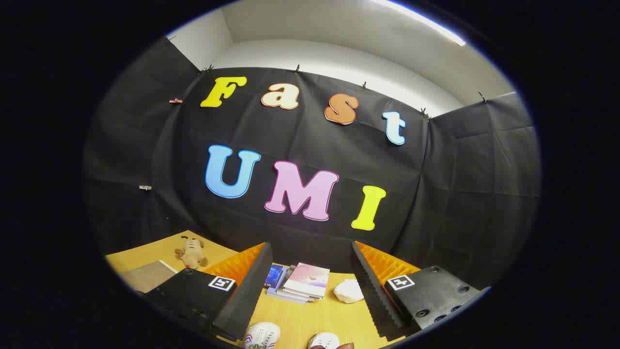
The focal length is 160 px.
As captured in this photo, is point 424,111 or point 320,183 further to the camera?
point 424,111

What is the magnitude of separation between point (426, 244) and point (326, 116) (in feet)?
3.725

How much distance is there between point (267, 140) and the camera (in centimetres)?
83.5

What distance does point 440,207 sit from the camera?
2.576ft

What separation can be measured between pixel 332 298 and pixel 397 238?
2.181 ft

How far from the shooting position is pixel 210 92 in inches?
31.86

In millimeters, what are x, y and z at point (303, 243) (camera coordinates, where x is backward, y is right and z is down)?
(-839, -62, 410)

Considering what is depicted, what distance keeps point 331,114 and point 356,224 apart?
0.767 metres

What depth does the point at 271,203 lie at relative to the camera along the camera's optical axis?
2.713 feet

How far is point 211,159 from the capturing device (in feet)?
2.622

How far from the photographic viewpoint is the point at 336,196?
0.864 meters

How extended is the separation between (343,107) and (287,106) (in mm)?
345

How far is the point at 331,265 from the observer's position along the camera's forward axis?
84.8cm

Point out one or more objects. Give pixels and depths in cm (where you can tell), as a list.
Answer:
- grey flat board (147, 276)
- small plush toy (192, 251): 49.1 cm
- wooden table (310, 315)

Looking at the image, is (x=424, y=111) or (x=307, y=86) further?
(x=424, y=111)

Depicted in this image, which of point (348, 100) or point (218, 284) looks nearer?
point (218, 284)

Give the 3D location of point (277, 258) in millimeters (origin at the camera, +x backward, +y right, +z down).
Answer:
(-820, -219, 524)

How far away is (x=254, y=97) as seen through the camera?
83.3cm
